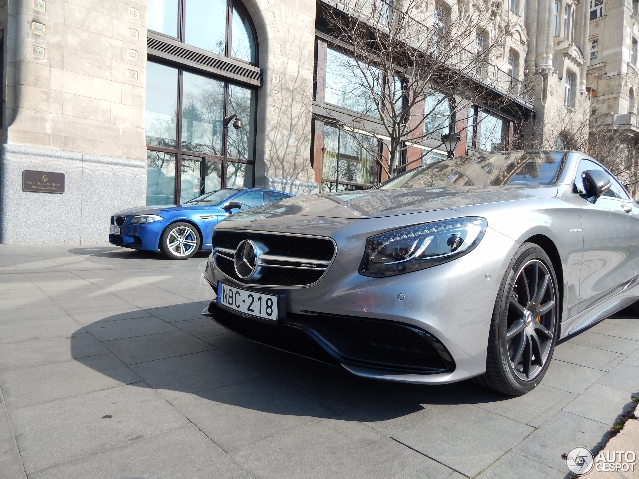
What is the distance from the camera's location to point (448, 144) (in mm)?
12711

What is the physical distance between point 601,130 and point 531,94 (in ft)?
14.7

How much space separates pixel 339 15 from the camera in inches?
590

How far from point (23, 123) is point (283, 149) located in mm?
7040

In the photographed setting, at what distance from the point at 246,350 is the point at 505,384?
160 cm

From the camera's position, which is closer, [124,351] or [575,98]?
[124,351]

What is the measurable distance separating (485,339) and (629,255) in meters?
2.30

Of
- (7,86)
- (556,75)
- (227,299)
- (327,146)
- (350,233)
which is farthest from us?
(556,75)

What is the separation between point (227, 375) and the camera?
8.47 feet

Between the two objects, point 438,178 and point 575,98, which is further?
point 575,98

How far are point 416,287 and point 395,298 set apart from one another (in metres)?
0.10

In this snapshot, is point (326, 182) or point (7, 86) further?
point (326, 182)

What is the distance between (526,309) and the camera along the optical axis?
2.38 m

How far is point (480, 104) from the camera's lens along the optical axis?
1692 centimetres

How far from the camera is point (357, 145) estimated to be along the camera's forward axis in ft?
55.1

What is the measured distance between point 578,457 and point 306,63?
14584 mm

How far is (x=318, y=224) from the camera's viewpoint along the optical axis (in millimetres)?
2309

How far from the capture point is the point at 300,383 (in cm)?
249

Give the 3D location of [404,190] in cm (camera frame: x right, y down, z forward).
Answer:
(56, -32, 310)

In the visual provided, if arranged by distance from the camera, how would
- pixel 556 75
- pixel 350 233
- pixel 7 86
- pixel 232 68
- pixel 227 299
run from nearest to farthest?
1. pixel 350 233
2. pixel 227 299
3. pixel 7 86
4. pixel 232 68
5. pixel 556 75

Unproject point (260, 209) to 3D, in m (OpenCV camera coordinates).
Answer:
(-0.39, -0.20, 3.07)

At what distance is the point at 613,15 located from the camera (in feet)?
127

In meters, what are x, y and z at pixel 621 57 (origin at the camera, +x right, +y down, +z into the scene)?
(24.51, -14.78, 37.84)
